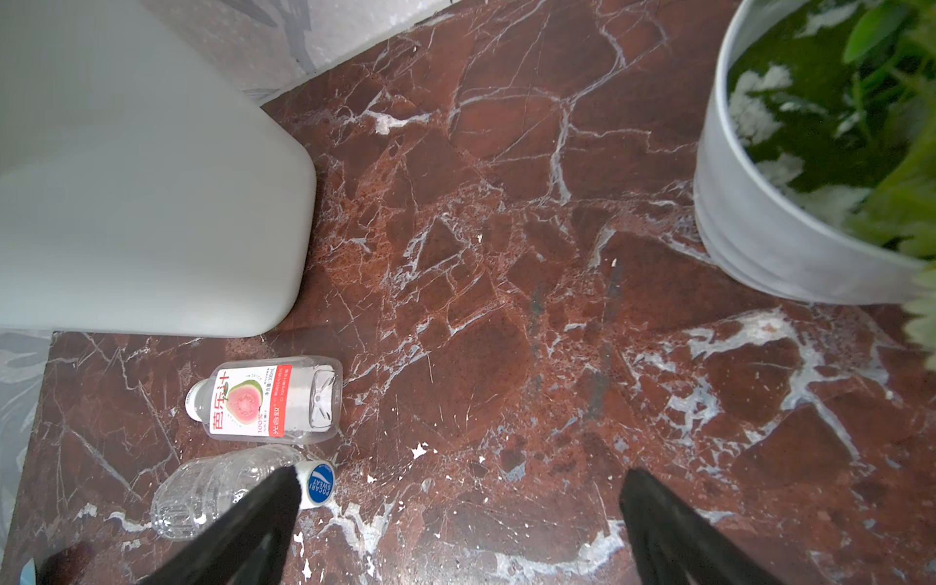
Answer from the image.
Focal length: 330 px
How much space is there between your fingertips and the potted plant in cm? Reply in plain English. Straight-line range from the fingertips to the potted plant: 16.9 centimeters.
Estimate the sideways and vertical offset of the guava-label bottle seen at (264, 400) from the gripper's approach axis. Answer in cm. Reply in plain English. To line the gripper up with the guava-label bottle seen at (264, 400) in its own frame, it should move 15.1 centimeters to the left and 10.4 centimeters down.
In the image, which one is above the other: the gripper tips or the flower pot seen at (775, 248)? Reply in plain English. In the image, the flower pot seen at (775, 248) is above the gripper tips.
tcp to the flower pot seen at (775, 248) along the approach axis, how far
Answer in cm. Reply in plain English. Moving straight along its axis, the tool tip reaches the level of the flower pot after 5.2 centimeters.
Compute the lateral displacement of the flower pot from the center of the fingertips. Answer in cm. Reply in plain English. Seen from the wrist camera, the flower pot is offset from the fingertips by 11.9 centimeters to the right.
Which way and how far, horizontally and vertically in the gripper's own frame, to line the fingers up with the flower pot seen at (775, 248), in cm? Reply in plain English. To line the gripper up with the flower pot seen at (775, 248) in its own frame, it should move 11.9 centimeters to the right and 4.7 centimeters up.
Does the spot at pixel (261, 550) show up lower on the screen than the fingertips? Yes.
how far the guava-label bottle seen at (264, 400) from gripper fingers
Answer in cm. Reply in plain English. The gap from the gripper tips to the guava-label bottle seen at (264, 400) is around 23.2 centimeters.
